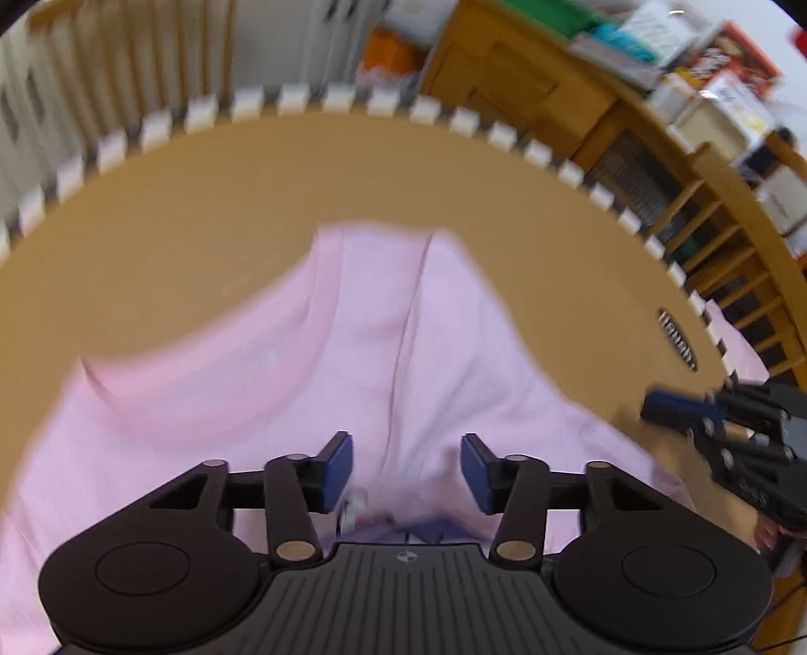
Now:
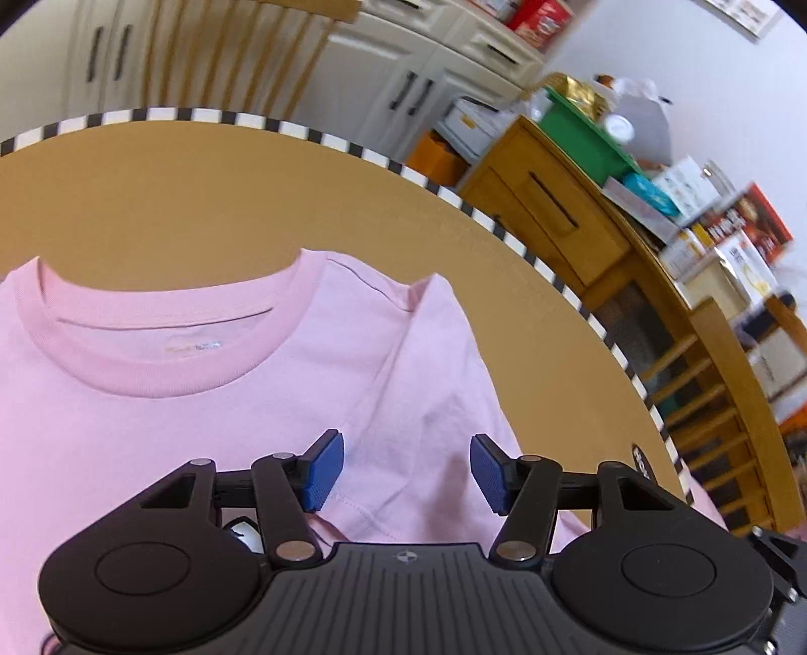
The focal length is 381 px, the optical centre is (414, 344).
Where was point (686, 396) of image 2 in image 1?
[704, 238]
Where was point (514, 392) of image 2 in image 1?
[532, 287]
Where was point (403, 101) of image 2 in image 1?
[337, 5]
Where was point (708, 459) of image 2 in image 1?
[736, 297]
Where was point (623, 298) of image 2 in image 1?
[621, 146]
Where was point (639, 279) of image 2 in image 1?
[632, 128]
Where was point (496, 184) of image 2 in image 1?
[460, 60]
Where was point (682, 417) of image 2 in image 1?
[703, 258]
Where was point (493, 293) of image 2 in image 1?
[488, 191]
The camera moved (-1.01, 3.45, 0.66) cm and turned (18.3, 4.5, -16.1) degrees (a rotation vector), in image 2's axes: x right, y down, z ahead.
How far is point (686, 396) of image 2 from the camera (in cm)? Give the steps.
Same point in image 1: (704, 238)
Lens distortion: too large to triangulate
Estimated depth ~ 58.9 cm
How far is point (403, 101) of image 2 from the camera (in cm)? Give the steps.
Same point in image 1: (337, 5)
Lens distortion: too large to triangulate
Estimated depth ~ 98.8 cm
